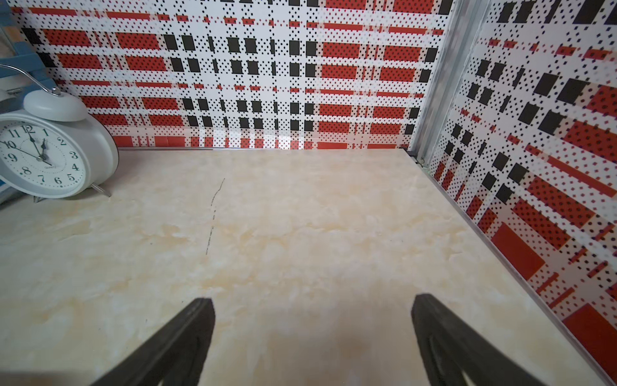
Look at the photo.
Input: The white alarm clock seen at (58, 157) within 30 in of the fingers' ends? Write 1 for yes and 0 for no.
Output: 1
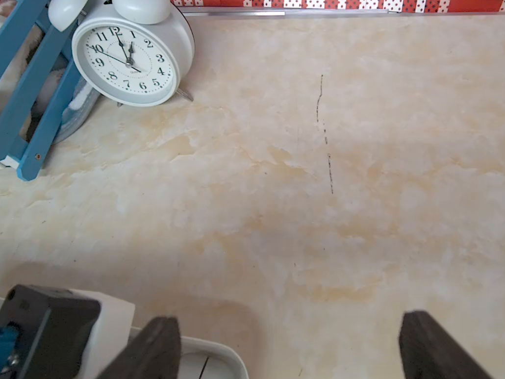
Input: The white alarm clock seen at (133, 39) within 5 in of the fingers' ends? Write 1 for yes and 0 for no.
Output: 0
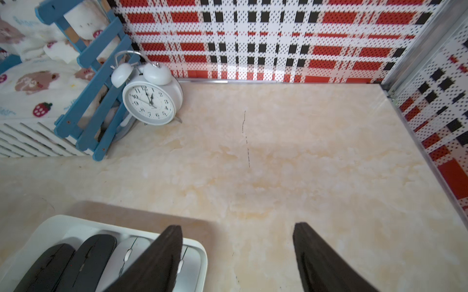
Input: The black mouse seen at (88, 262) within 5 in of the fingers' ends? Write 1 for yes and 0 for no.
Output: 0
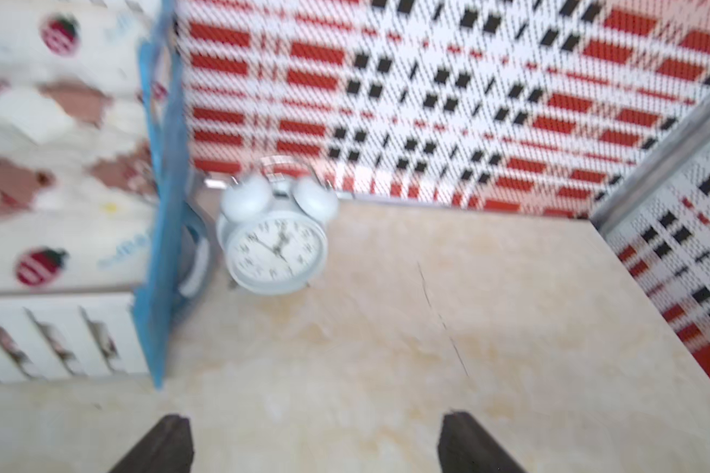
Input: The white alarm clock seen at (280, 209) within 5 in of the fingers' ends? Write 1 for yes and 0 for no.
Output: 0
